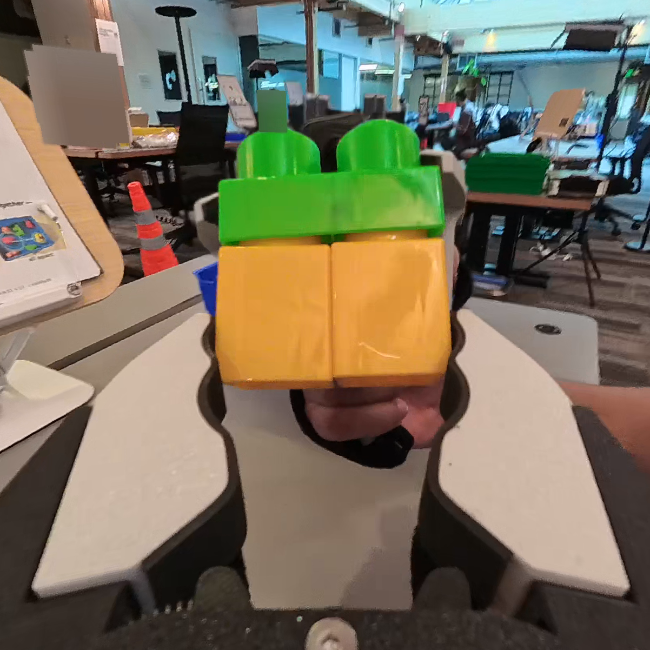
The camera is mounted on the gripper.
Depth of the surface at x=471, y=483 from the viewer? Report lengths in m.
Seen from the camera, the surface at x=471, y=483 lies at a depth of 0.07 m.

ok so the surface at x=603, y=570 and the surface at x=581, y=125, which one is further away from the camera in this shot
Depth comparison of the surface at x=603, y=570 and the surface at x=581, y=125: the farther is the surface at x=581, y=125.

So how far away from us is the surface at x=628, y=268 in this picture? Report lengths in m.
From the viewpoint of this photo, the surface at x=628, y=268 is 3.01 m away.

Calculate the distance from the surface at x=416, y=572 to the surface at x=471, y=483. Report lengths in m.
Taking depth into account, the surface at x=416, y=572 and the surface at x=471, y=483 are 0.26 m apart.

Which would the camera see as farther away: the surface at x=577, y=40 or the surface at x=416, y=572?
Comparing the surface at x=416, y=572 and the surface at x=577, y=40, the more distant object is the surface at x=577, y=40.

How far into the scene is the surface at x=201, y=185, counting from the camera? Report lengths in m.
The estimated depth of the surface at x=201, y=185 from the camera is 3.16 m.

